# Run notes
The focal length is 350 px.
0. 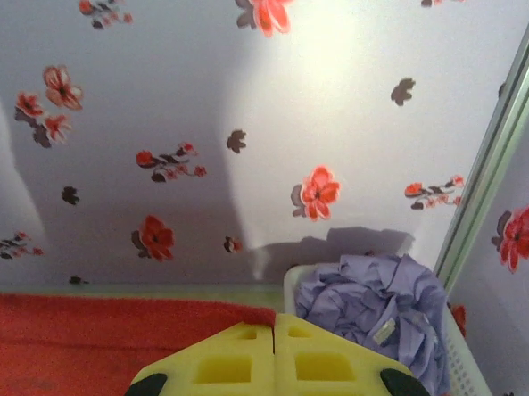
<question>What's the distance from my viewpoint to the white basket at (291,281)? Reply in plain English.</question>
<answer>The white basket at (291,281) sits about 61.4 centimetres away.</answer>
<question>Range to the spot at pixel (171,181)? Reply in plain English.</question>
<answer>Roughly 62.2 centimetres from the viewpoint.</answer>
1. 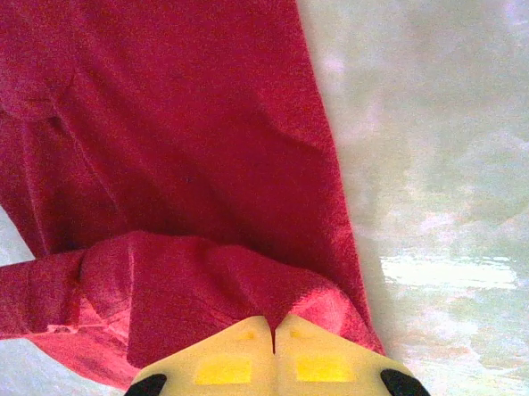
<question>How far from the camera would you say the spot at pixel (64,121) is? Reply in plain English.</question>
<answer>Estimated at 16.9 centimetres.</answer>
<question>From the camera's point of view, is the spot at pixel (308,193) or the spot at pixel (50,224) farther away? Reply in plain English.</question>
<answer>The spot at pixel (50,224) lies farther out.</answer>
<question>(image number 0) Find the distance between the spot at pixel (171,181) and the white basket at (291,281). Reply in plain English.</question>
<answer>Roughly 27.8 centimetres.</answer>
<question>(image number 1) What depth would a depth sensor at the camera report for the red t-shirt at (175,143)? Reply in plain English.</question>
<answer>Roughly 15.6 centimetres from the viewpoint.</answer>
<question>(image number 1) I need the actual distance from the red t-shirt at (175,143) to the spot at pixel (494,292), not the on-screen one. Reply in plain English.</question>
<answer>Around 14.3 centimetres, point to point.</answer>
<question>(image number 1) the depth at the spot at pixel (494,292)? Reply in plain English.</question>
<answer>13.1 centimetres from the camera.</answer>
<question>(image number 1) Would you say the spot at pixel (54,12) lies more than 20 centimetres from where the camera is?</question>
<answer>No.</answer>
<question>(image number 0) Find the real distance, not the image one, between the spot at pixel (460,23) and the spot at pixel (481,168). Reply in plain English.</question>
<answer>I'd say 24.1 centimetres.</answer>
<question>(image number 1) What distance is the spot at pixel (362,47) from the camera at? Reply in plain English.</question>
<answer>It's roughly 11.6 centimetres from the lens.</answer>
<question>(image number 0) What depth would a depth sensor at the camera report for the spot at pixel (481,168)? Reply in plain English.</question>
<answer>It's roughly 57.9 centimetres from the lens.</answer>
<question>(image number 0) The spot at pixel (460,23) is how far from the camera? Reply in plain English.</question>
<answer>About 46.8 centimetres.</answer>
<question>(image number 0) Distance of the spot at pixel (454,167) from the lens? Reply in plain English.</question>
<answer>The depth is 59.6 centimetres.</answer>
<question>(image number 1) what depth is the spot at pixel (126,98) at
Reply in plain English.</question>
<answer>15.5 centimetres.</answer>
